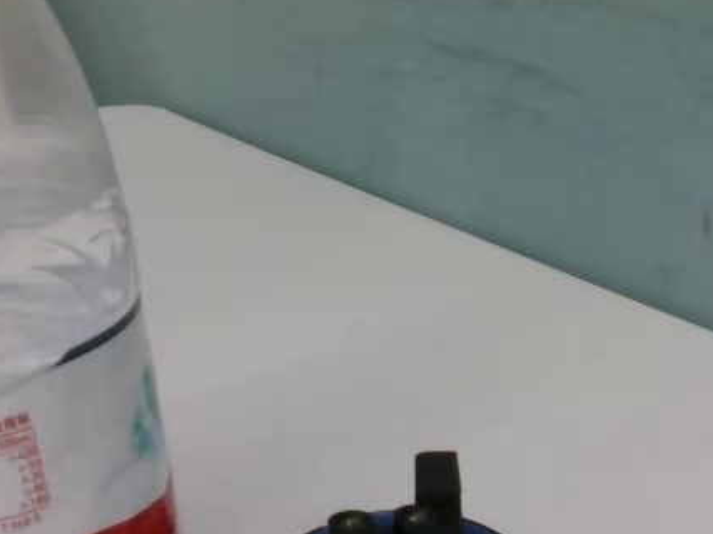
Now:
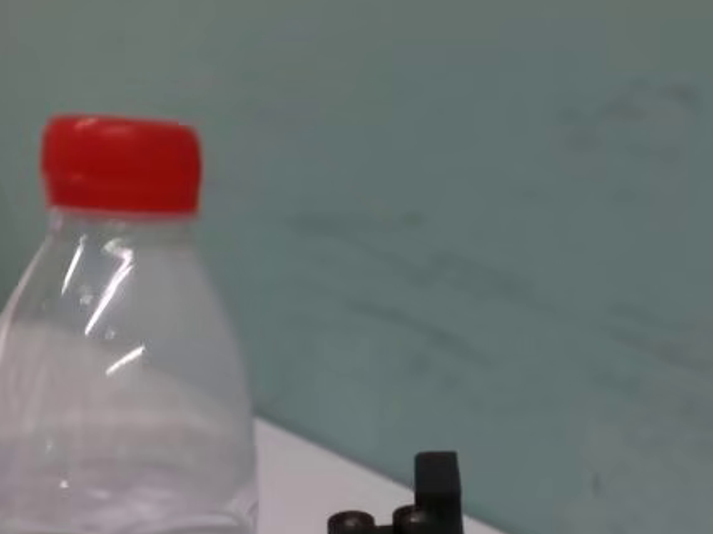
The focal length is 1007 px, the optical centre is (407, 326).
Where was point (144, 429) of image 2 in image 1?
out of view
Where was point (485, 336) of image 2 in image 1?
[572, 65]
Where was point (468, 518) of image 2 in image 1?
[565, 278]
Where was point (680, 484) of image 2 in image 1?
out of view
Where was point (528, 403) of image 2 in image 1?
[623, 140]
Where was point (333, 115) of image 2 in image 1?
out of view
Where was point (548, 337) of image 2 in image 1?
[643, 57]
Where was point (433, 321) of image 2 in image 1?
[515, 55]
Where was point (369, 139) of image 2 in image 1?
out of view
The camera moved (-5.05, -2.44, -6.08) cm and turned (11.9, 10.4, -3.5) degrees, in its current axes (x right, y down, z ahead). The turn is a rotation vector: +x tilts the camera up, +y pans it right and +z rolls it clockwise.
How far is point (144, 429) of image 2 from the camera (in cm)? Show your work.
Same point in image 1: out of view, so can't triangulate
Depth ≈ 20.9 cm
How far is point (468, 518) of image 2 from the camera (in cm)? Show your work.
Same point in image 1: (565, 278)
Lens distortion: small
Without the rotation = (565, 278) rotated by (-11.9, -10.4, 3.5) degrees = (377, 493)
Parallax in x = 377 - 468 = -91 px
Pixels from centre = 377 - 407 = -30 px
Depth = (focal length * move right - pixels from centre * move ahead) / parallax = (1007 * (-5.05) - (-30) * (-6.08)) / (-91) = (-5085.35 - 182.4) / (-91) = -5267.75 / (-91) = 57.9 cm
